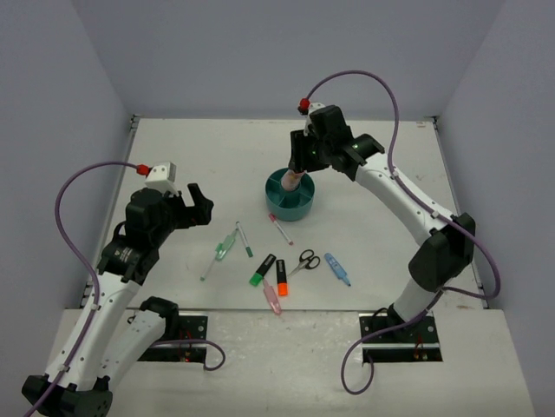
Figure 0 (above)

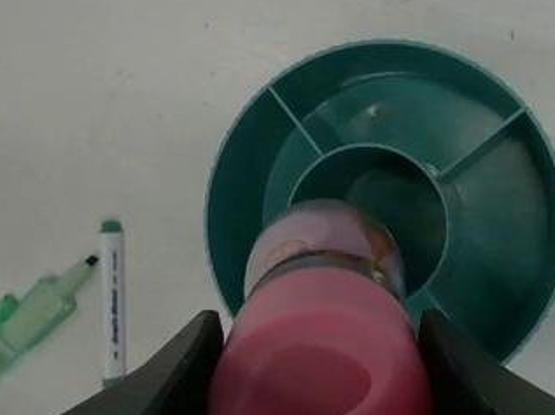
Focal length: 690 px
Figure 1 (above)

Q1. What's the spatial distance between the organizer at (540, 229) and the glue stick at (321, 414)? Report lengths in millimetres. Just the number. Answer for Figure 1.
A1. 170

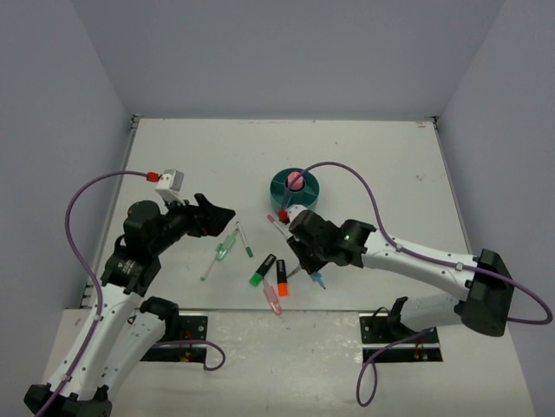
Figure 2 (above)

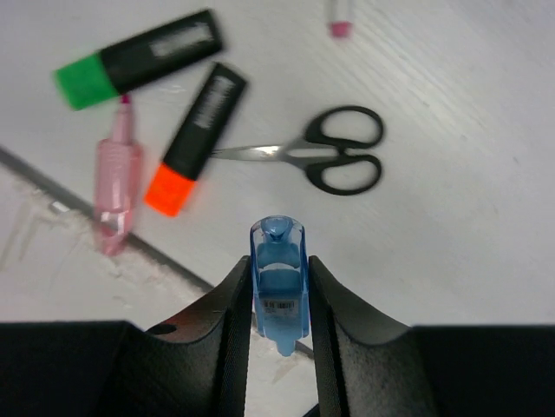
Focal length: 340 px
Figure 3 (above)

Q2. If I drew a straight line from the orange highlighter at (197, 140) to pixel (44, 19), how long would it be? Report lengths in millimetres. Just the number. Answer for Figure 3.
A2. 116

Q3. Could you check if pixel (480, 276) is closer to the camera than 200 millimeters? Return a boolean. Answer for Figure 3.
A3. false

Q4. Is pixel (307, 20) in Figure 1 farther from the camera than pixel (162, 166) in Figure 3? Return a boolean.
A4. true

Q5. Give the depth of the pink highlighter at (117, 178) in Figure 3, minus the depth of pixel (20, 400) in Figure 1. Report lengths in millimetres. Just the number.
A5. -210

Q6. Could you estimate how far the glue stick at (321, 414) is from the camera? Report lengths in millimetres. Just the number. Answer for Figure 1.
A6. 116

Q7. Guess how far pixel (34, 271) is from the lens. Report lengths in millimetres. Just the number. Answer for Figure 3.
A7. 266

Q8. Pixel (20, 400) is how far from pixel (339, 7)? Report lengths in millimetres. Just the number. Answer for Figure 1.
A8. 307

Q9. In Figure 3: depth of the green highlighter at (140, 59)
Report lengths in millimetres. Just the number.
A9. 198

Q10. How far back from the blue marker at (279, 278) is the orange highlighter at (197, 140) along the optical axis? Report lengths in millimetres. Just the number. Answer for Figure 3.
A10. 87

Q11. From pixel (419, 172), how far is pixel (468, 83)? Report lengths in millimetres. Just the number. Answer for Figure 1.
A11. 44

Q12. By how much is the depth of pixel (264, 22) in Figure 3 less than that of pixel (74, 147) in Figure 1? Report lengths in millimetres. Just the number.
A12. 225

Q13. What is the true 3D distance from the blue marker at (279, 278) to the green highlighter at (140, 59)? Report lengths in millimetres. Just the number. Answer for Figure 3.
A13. 157

